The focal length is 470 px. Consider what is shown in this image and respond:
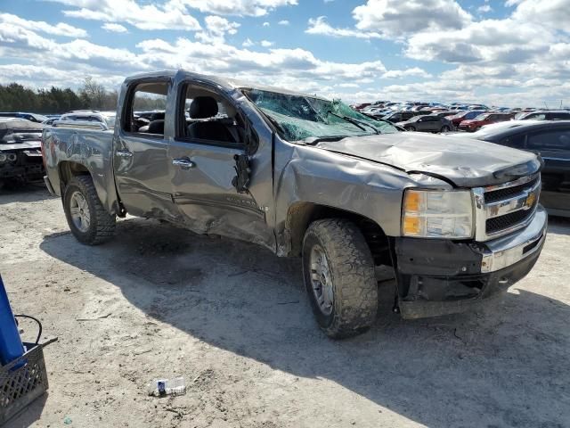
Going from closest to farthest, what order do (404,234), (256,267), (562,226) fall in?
(404,234)
(256,267)
(562,226)

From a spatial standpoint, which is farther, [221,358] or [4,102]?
[4,102]

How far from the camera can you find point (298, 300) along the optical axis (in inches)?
160

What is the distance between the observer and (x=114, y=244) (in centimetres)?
574

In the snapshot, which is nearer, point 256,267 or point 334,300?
point 334,300

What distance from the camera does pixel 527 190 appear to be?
3.25 m

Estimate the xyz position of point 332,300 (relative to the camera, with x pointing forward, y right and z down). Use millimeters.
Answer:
(3260, 329, 600)

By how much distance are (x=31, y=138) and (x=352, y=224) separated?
9330mm

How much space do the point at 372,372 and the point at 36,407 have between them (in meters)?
2.00

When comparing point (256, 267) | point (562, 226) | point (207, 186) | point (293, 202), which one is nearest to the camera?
point (293, 202)

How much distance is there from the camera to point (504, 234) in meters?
2.97

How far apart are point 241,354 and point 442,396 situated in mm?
1305

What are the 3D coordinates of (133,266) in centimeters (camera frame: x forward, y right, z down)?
(500, -161, 55)

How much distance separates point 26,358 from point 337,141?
8.28 ft

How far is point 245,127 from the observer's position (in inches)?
148

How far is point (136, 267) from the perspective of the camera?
4.97 metres

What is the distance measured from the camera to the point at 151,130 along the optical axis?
4789 millimetres

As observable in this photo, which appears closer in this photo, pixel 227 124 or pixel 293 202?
pixel 293 202

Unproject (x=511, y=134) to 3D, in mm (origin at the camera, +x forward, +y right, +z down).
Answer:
(6898, 3312, -1165)

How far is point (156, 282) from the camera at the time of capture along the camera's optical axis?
4551 mm

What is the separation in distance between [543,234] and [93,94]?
65.8 meters

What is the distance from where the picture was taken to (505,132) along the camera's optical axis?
22.7 feet

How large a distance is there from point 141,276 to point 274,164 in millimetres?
2052
